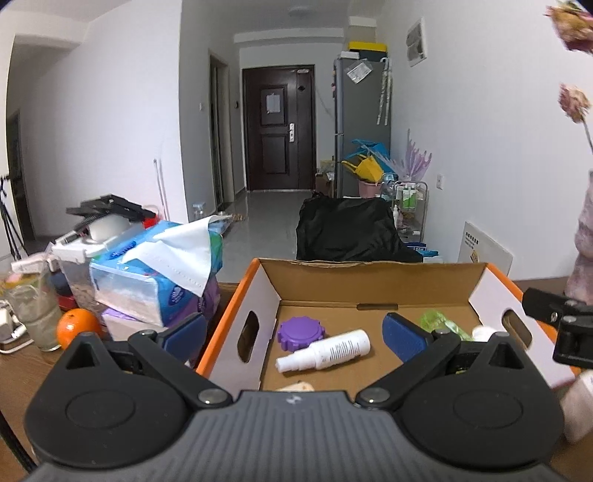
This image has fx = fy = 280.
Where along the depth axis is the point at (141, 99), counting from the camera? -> Approximately 2.04 metres.
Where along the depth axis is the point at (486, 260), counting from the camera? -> Approximately 1.01 metres.
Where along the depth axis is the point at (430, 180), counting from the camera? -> Approximately 1.67 metres.
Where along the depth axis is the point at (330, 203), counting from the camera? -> Approximately 1.37 metres.
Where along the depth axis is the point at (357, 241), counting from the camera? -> Approximately 1.35 metres.
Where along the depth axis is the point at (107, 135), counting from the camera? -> Approximately 2.16 metres.
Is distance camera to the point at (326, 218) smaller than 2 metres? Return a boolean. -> True
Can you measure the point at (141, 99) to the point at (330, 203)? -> Approximately 2.10 metres.
